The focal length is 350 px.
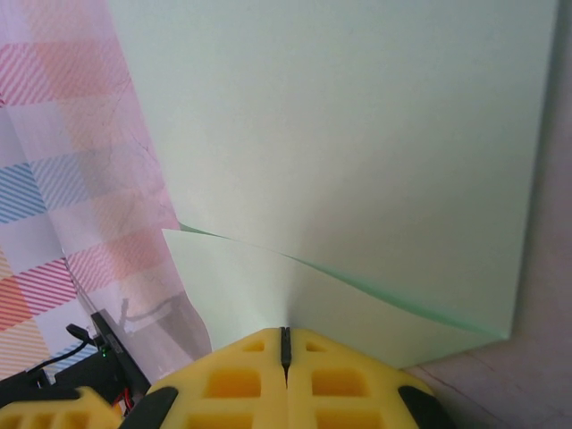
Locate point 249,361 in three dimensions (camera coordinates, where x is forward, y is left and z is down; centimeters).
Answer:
(7.2, 0.7, 3.0)

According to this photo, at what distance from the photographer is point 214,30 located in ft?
0.252

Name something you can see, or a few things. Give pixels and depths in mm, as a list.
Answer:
- paper sheet (357,134): 58 mm

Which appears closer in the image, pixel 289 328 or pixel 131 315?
pixel 289 328

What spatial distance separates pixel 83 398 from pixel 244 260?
0.354 feet

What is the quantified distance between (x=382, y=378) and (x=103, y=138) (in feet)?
0.542

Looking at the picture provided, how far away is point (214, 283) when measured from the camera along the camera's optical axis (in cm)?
12.4

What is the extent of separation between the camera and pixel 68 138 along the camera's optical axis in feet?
0.771

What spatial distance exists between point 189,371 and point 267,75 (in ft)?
0.197

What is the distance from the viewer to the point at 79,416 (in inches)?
5.61

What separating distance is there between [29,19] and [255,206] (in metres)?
0.217

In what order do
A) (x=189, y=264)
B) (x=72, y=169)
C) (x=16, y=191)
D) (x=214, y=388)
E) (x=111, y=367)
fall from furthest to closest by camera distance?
1. (x=16, y=191)
2. (x=111, y=367)
3. (x=72, y=169)
4. (x=189, y=264)
5. (x=214, y=388)

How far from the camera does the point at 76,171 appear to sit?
9.87 inches

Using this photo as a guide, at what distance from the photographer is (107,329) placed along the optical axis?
430 mm

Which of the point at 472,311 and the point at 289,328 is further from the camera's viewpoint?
the point at 289,328

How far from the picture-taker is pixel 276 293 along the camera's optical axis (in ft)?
0.309

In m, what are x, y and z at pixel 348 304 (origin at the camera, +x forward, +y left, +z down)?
(0.074, -0.014, 0.019)

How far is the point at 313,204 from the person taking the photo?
72 mm
